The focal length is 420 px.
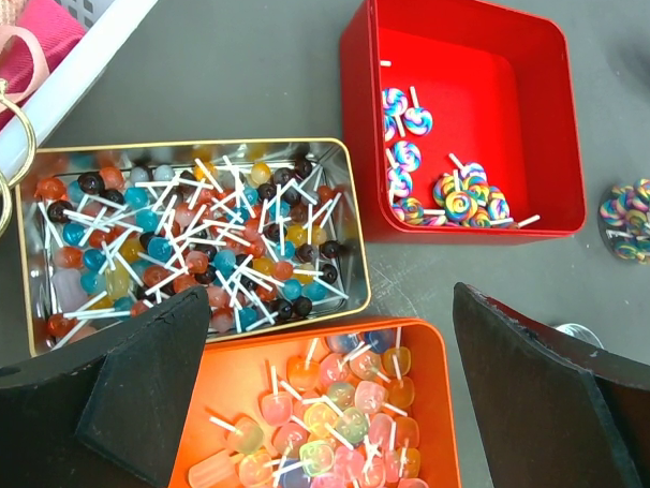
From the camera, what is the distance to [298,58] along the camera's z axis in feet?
1.086

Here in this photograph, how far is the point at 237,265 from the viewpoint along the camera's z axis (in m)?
0.279

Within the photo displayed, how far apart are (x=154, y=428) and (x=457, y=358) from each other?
0.287 meters

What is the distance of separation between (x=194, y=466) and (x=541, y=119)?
1.275 feet

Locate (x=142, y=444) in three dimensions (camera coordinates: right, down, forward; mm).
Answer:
(-43, 48, 99)

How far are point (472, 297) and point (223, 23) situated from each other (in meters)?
0.288

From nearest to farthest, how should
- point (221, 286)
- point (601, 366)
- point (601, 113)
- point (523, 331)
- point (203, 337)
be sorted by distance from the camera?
1. point (601, 366)
2. point (523, 331)
3. point (203, 337)
4. point (221, 286)
5. point (601, 113)

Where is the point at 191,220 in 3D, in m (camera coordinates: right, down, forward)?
(-0.086, -0.015, 0.270)

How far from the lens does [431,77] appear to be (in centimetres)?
36.5

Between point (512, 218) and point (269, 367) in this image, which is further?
point (512, 218)

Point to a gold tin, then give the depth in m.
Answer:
(181, 241), 0.267 m

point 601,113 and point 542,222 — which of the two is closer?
point 542,222

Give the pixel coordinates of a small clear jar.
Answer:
[634, 215]

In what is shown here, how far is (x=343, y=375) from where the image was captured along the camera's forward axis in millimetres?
301

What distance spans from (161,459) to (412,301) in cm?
25.4

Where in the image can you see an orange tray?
[331, 413]

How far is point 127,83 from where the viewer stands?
0.286 meters

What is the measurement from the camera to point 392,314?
12.97 inches

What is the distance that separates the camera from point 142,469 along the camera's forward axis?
0.099 meters

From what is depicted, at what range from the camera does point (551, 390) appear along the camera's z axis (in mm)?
81

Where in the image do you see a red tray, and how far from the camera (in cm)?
(449,193), 33.8 cm
